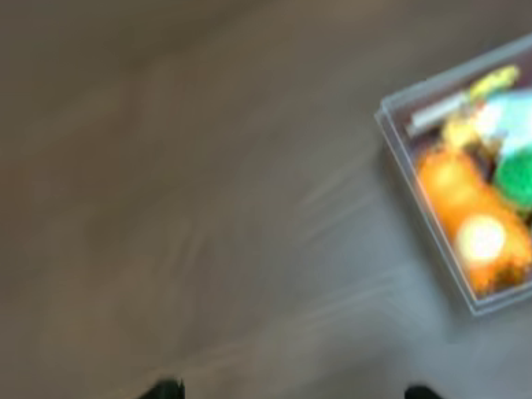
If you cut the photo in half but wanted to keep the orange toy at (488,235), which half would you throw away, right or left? left
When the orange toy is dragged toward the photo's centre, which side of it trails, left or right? right
